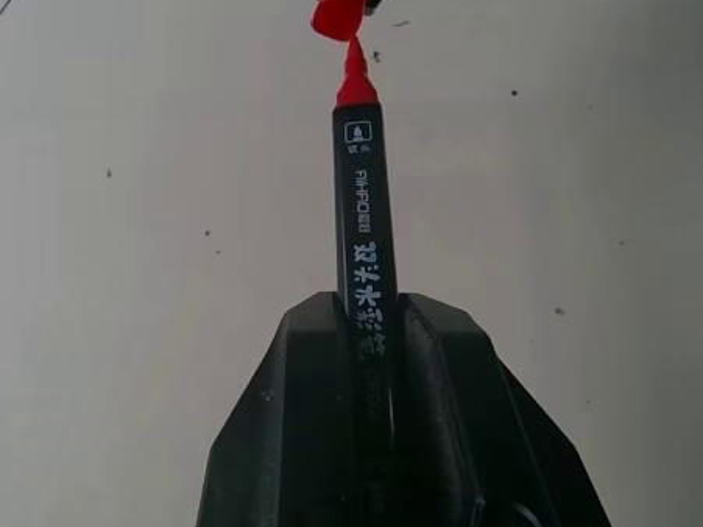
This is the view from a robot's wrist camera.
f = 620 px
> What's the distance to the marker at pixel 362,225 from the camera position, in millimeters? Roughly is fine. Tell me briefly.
That's 94 millimeters.
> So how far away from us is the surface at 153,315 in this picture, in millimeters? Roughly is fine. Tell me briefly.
Depth: 149 millimeters.
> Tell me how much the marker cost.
Can't tell from the photo.
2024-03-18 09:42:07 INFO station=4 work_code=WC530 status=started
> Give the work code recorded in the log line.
The work code is WC530.
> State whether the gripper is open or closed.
The gripper is closed around an object between its jaws.
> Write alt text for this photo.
A dark gripper holds a black marker with a red tip over a pale, speckled surface, with a red object near the tip.
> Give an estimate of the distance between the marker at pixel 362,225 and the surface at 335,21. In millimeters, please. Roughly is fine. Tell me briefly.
roughly 44 millimeters
